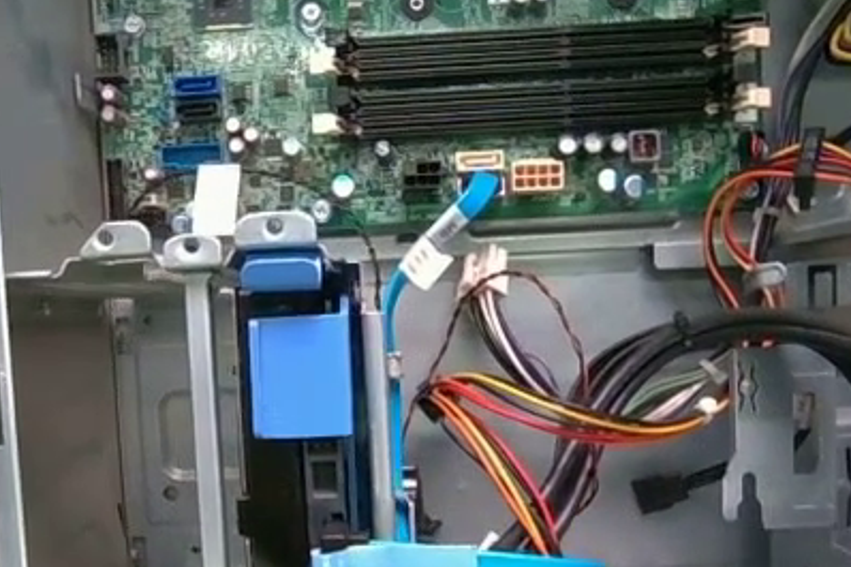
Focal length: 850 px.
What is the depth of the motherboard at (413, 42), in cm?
29.7
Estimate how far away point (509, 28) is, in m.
0.302
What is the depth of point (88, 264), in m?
0.189
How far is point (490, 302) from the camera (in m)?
0.305
